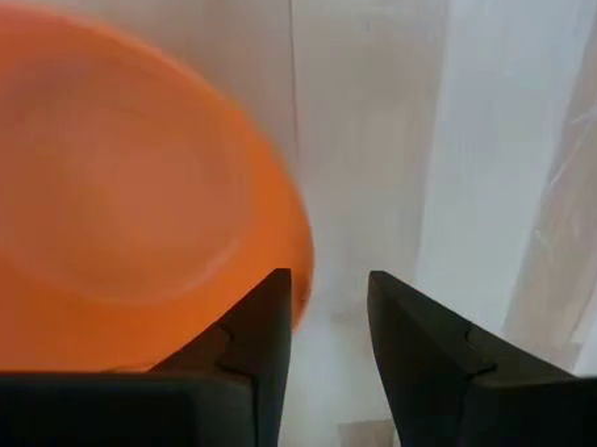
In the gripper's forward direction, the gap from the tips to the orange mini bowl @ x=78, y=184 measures 31 mm.
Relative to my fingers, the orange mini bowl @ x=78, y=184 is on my left.
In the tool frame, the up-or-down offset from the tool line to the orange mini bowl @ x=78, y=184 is 18 mm up.
